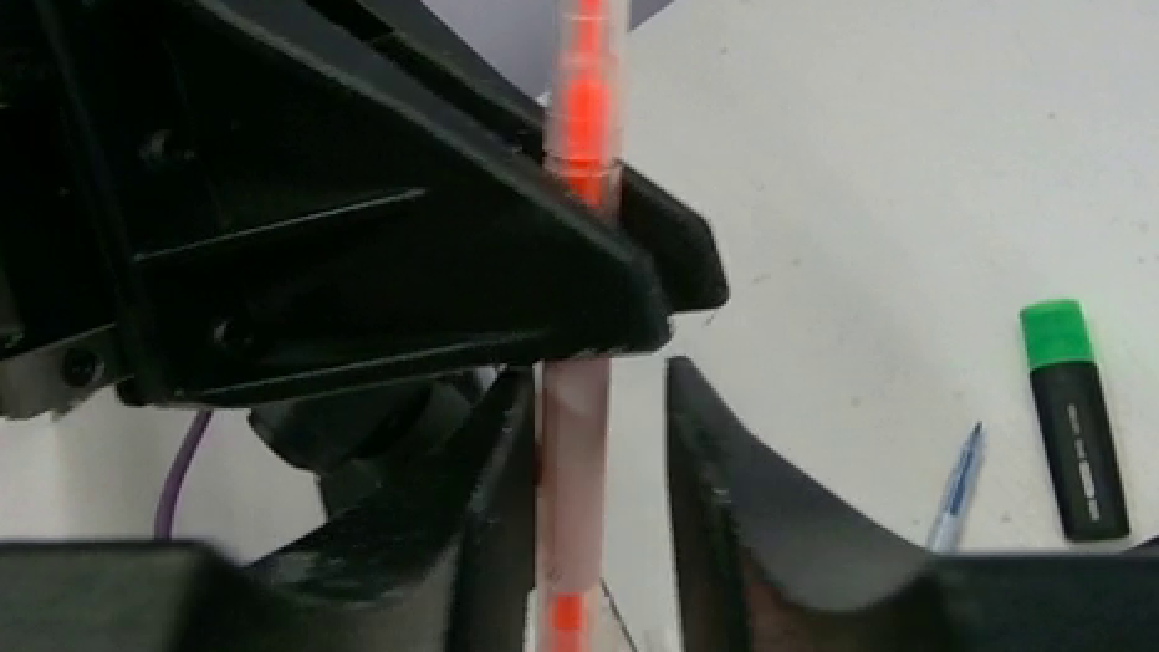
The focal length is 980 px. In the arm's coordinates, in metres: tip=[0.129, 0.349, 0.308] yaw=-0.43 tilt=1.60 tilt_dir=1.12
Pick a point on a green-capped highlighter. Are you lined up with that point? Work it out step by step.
Green-capped highlighter: pixel (1073, 416)
Going straight down, the gripper lands at: (602, 361)
Error right in the image ≈ 0.080 m
Error up in the image ≈ 0.127 m (as if seen from straight overhead; perspective puts the point's pixel below the landing spot)
Image right, in the arm's axes = (cos(yaw), sin(yaw)) = (cos(-0.43), sin(-0.43)) = (0.909, -0.417)
Image up, in the arm's axes = (-sin(yaw), cos(yaw)) = (0.417, 0.909)
Move = error right · image right + error up · image up = 0.080 · (0.909, -0.417) + 0.127 · (0.417, 0.909) = (0.126, 0.082) m
Goal = tip + move = (0.129, 0.349) + (0.126, 0.082) = (0.255, 0.431) m
Distance to move = √(0.126² + 0.082²) = 0.150 m
Lined up (within 0.02 m)? 0.150 ≥ 0.02, so no
